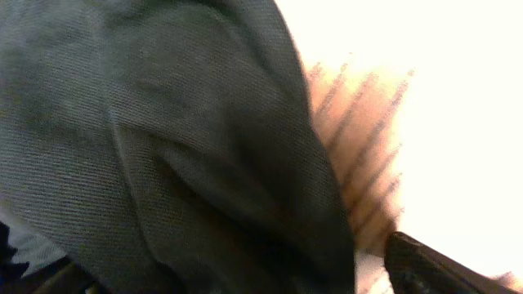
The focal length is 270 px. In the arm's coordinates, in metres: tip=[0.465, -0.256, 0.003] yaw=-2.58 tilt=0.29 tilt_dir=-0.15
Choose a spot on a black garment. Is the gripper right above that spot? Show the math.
Black garment: pixel (166, 172)
Spot straight below the gripper: (259, 241)
Offset right in the picture ≈ -0.029 m
Offset up in the picture ≈ 0.027 m
Picture right, in the arm's axes = (cos(yaw), sin(yaw)) = (cos(-2.58), sin(-2.58)) = (-0.846, -0.533)
Picture up, in the arm's axes = (-sin(yaw), cos(yaw)) = (0.533, -0.846)
Move = offset right × picture right + offset up × picture up = -0.029 × (-0.846, -0.533) + 0.027 × (0.533, -0.846) = (0.039, -0.007) m
Goal = tip + move = (0.465, -0.256) + (0.039, -0.007) = (0.504, -0.263) m
Length of the move = √(0.039² + (-0.007)²) = 0.040 m
Lined up (within 0.02 m)? 0.040 ≥ 0.02, so no
